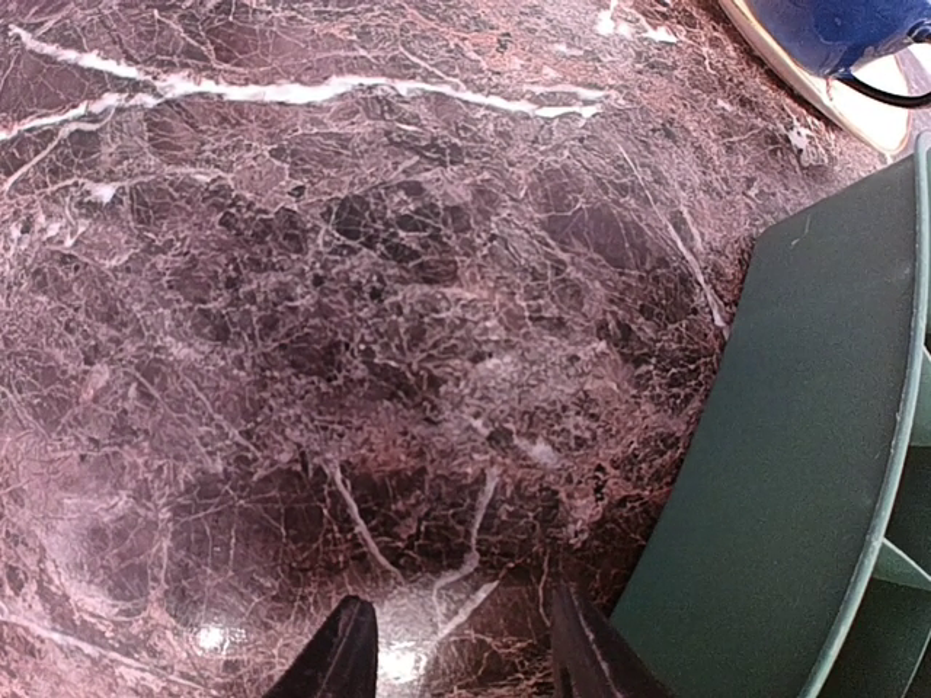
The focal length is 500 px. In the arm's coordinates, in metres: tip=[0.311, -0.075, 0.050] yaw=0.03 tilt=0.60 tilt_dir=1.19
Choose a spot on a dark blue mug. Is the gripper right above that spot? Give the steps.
Dark blue mug: at (832, 37)
Going straight down, the gripper lands at: (422, 556)
Offset right in the picture ≈ 0.182 m
Offset up in the picture ≈ 0.203 m
Picture right, in the arm's axes = (cos(yaw), sin(yaw)) = (cos(0.03), sin(0.03)) = (1.000, 0.030)
Picture up, in the arm's axes = (-sin(yaw), cos(yaw)) = (-0.030, 1.000)
Move = offset right · picture right + offset up · picture up = 0.182 · (1.000, 0.030) + 0.203 · (-0.030, 1.000) = (0.176, 0.208) m
Goal = tip + move = (0.311, -0.075) + (0.176, 0.208) = (0.487, 0.133) m
Distance to move = √(0.176² + 0.208²) = 0.272 m
Lined up (within 0.02 m)? 0.272 ≥ 0.02, so no
